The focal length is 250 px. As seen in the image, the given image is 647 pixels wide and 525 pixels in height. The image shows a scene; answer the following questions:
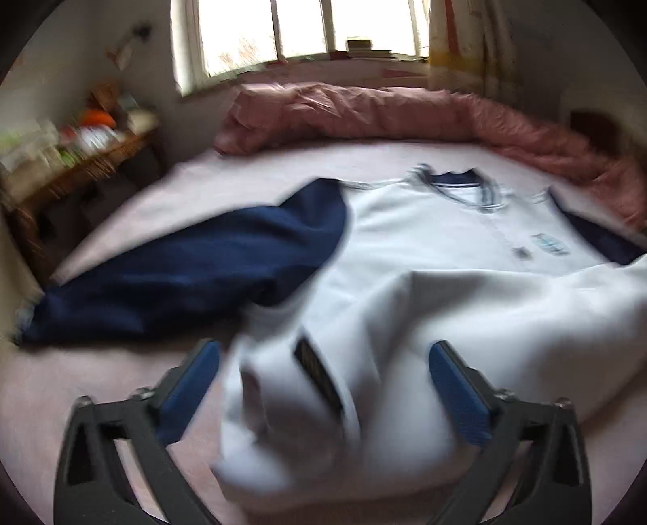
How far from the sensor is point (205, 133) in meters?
1.020

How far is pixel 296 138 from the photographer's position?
746 millimetres

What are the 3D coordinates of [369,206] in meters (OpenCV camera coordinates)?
(0.068, -0.088, 0.337)

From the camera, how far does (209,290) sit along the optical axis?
191 millimetres

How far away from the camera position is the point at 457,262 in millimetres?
231

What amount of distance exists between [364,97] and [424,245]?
28.66 inches

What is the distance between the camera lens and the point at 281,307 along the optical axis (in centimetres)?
19.0

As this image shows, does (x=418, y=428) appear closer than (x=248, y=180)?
Yes

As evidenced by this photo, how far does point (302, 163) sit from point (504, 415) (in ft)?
1.984

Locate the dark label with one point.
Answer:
(320, 376)

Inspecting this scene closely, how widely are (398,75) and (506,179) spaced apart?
31.02 inches

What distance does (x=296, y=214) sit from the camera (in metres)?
0.325

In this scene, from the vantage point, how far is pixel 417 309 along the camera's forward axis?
13.9 centimetres

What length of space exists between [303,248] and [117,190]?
1302mm

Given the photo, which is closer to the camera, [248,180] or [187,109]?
[248,180]

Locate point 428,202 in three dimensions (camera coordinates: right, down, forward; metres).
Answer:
(0.161, -0.101, 0.341)

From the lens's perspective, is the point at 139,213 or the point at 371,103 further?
the point at 371,103

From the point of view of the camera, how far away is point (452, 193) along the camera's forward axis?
37.7 cm
